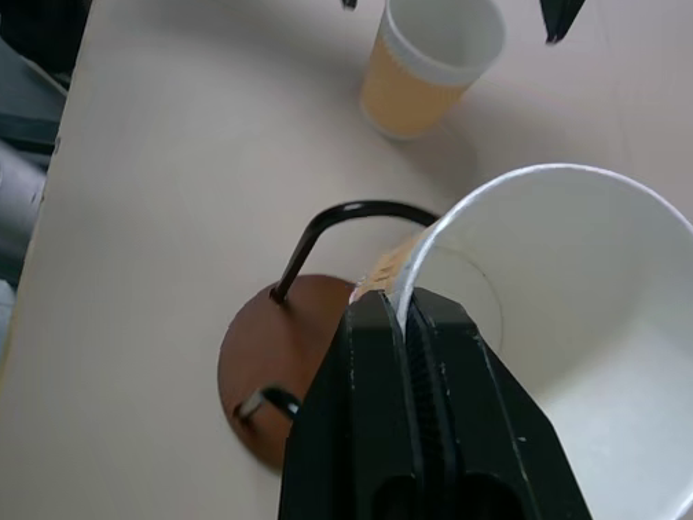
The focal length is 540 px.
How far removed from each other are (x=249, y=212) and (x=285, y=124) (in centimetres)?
6.6

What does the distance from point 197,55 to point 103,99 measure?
6.5 centimetres

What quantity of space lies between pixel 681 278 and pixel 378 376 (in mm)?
72

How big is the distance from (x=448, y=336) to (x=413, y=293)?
0.02m

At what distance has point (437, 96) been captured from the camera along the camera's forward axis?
308mm

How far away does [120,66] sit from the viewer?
326 mm

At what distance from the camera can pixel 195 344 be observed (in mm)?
280

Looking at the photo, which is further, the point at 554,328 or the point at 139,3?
the point at 139,3

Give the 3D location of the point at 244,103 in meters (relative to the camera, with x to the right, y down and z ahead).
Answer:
(-0.065, -0.098, 0.339)

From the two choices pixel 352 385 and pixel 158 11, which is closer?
pixel 352 385

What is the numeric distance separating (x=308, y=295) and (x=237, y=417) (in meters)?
0.07

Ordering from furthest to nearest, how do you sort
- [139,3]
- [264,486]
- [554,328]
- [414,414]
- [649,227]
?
[139,3] > [264,486] > [554,328] > [649,227] > [414,414]

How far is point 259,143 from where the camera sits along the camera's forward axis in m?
0.33

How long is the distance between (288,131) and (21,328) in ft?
0.60

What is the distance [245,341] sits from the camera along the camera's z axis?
0.28m

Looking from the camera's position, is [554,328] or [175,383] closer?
[554,328]

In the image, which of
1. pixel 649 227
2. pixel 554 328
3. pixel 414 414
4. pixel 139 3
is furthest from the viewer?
pixel 139 3

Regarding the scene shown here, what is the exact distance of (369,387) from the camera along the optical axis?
6.6 centimetres

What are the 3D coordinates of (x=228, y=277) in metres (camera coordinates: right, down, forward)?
(-0.064, 0.010, 0.297)

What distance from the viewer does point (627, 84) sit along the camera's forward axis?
0.44 meters

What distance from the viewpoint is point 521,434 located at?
64mm

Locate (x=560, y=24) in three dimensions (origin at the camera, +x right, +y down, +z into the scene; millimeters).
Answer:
(73, -80, 182)

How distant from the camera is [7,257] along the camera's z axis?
0.44m
